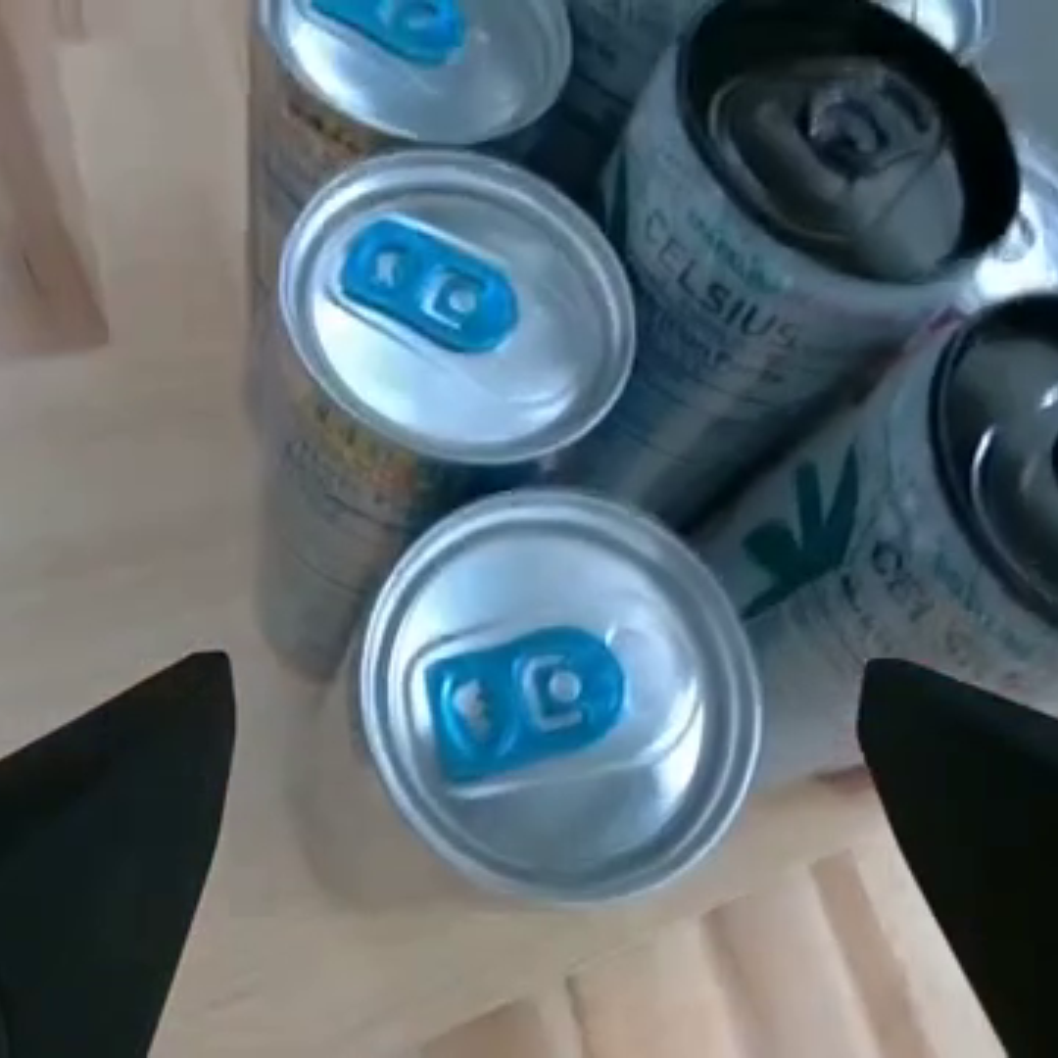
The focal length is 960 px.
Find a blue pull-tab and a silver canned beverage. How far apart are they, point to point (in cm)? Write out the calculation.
Blue pull-tab: pixel (527, 700), depth ≈ 11.8 cm
Silver canned beverage: pixel (812, 166), depth ≈ 13.3 cm
Offset in the image plane ≈ 8.3 cm
Depth offset = 13.3 - 11.8 = 1.5 cm
Distance = √(offset in the image plane² + depth offset²) = √(8.3² + 1.5²) = 8.4 cm
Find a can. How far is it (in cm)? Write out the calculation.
Location: (533, 759)
Edges: (533, 489), (533, 900)
Size in the image = 900 - 489 = 411 px
Actual size ≈ 5.1 cm
Distance from the camera = focal length × actual size / size in the image = 960 × 5.1 / 411 = 11.9 cm
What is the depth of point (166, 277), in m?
0.327
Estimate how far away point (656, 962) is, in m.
0.284
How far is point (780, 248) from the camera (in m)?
0.127
